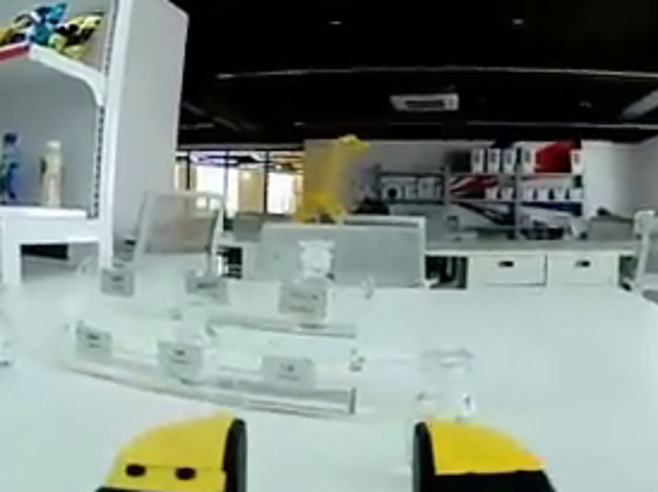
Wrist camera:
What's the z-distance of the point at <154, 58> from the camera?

approx. 3.47 m

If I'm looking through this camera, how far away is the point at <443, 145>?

approx. 5.40 m

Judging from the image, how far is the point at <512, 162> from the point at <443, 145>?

approx. 0.81 m

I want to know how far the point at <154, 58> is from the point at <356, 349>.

approx. 3.59 m

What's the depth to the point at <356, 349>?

approx. 0.49 m

